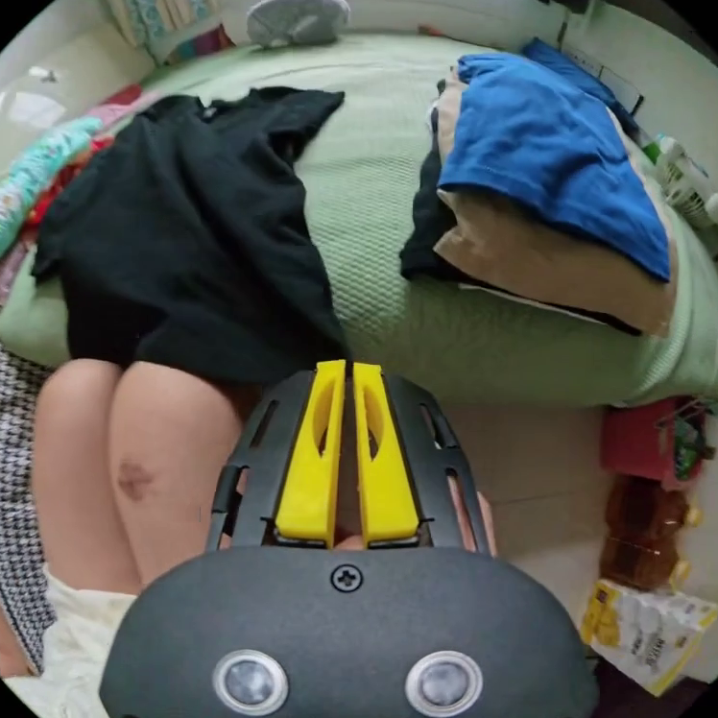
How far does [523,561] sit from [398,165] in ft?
3.246

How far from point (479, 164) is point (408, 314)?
15.1cm

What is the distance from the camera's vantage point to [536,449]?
67.9 cm

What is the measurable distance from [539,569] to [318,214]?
103.8 centimetres

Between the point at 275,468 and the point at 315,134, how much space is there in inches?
18.67

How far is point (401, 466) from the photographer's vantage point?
73 mm

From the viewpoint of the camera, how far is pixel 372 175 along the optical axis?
0.985 feet

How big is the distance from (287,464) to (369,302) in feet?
0.713

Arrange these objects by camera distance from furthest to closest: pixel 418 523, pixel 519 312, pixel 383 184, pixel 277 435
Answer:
pixel 383 184 → pixel 519 312 → pixel 277 435 → pixel 418 523

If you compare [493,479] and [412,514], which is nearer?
[412,514]

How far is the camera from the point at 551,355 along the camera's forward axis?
26.0 cm

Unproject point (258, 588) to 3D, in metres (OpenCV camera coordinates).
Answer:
(-0.020, 0.045, 0.038)

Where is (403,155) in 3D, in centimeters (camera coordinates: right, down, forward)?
(6.1, -27.6, 30.4)

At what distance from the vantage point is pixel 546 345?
0.838 feet

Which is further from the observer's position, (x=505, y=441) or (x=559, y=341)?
(x=505, y=441)

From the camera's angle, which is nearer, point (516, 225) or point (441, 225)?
point (516, 225)

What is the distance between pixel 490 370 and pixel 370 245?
190 millimetres

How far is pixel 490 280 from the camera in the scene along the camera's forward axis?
200mm

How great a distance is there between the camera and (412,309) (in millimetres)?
263

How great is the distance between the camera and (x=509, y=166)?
0.520 ft

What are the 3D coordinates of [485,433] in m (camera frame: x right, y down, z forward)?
(0.371, 0.213, 0.714)

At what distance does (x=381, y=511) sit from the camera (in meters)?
0.061

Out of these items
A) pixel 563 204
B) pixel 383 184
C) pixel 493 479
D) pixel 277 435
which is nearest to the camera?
pixel 277 435
